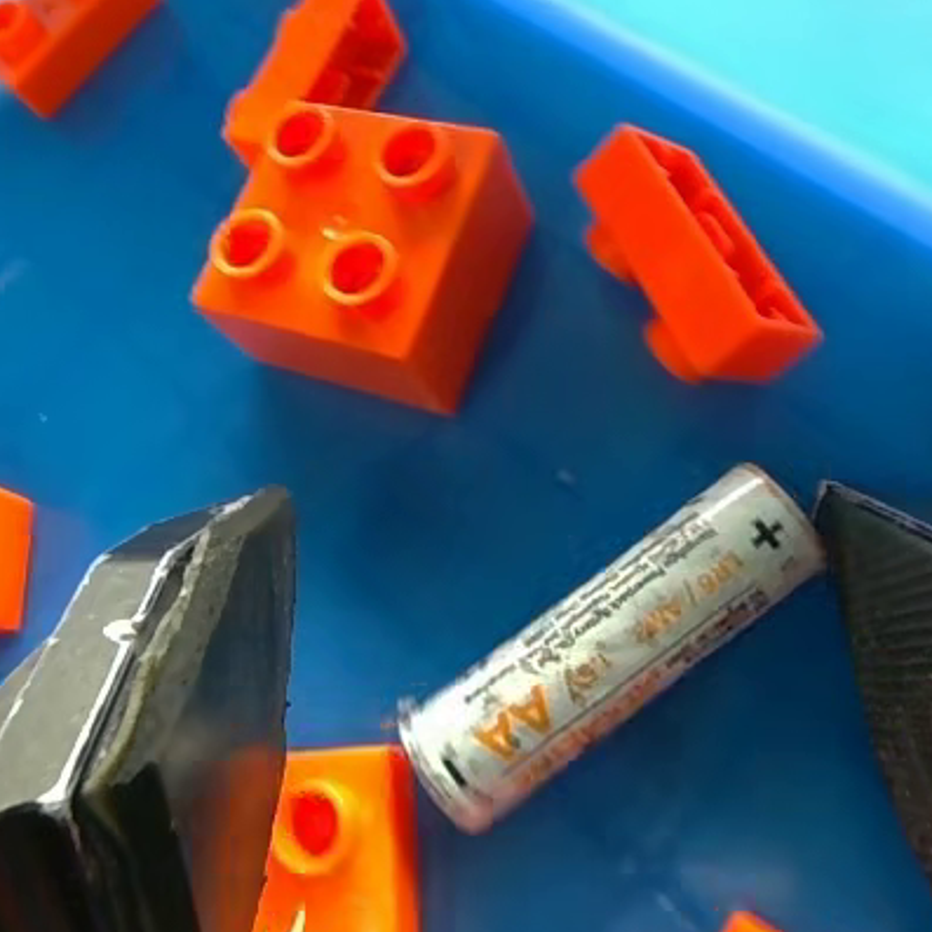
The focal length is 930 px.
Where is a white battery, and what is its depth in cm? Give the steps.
Location: (703, 576)
Endpoints: (423, 781), (794, 503)
Size in pixels = sqrt((794 - 423)^2 + (781 - 503)^2) = 464 px
Real size ≈ 5.0 cm
Distance from the camera = focal length * real size / size in pixels = 930 * 5.0 / 464 = 10.0 cm
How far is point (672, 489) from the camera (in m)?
0.111
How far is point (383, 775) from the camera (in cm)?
10.1
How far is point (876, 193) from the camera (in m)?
0.110
